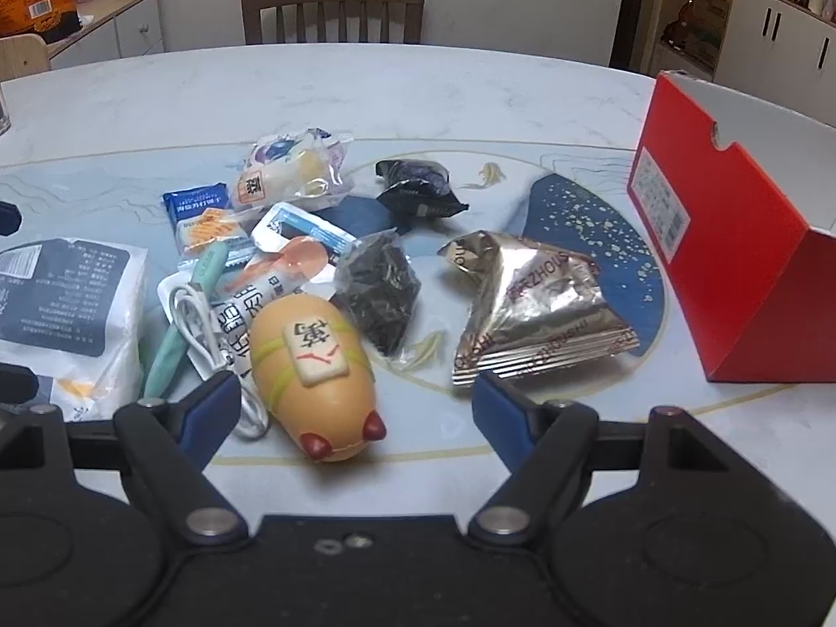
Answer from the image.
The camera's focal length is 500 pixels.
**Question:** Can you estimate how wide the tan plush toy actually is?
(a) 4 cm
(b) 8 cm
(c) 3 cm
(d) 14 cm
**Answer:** a

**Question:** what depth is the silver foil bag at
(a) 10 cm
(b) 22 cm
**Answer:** b

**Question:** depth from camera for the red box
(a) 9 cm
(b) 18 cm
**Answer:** b

